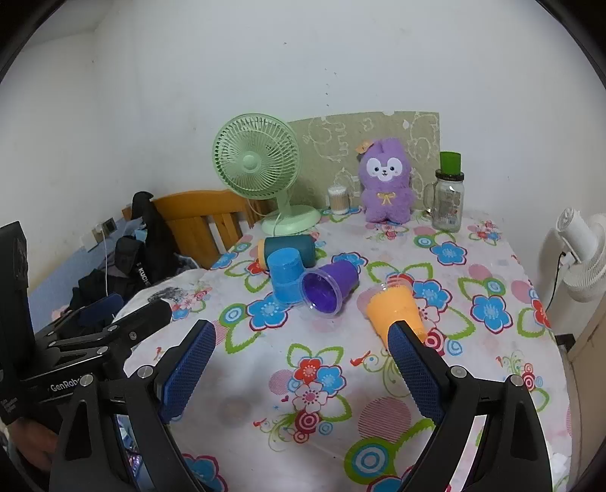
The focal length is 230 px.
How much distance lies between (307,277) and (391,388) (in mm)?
204

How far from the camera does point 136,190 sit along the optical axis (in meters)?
0.983

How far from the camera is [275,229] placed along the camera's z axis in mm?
629

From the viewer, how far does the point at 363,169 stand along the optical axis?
56.2cm

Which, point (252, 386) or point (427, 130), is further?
point (427, 130)

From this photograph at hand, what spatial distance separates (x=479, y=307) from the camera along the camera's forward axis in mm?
286

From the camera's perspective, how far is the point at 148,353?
1.088 ft

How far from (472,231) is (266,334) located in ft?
1.733

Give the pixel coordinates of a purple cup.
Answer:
(328, 287)

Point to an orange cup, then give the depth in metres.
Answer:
(394,309), 0.264 metres

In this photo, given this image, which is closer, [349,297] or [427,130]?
[349,297]

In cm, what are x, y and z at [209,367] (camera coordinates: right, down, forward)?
(-13.8, 16.2, 30.1)

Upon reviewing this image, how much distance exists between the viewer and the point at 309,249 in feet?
1.456

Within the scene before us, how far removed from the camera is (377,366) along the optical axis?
0.855 feet

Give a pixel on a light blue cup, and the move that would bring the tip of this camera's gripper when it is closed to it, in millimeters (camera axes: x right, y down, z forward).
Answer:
(285, 278), offset (-27, -5, 234)

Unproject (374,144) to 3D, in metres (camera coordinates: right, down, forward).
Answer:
(0.192, -0.303, 0.541)

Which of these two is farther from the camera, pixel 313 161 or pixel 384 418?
pixel 313 161

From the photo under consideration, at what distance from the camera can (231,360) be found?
1.011ft

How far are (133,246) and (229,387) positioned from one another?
2.852ft

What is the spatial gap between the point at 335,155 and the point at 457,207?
1.196 ft
